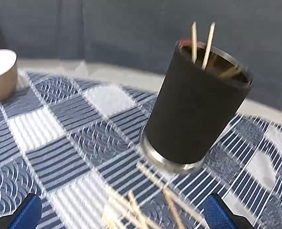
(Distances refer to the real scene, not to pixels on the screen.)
Between the point at [213, 44] and the point at [126, 68], what's the distance?
Answer: 0.209 metres
Between the point at [143, 4] and the point at [126, 68], which is at greater depth?
Answer: The point at [126, 68]
From the camera's viewpoint, is the point at [222, 108] closer in than the point at [213, 44]? (Y/N)
Answer: Y
Along the viewing direction, how far away is the point at [241, 163]?
Answer: 0.343 metres
Can you tell how far the point at [120, 162] is from the camera?
Answer: 0.283 metres
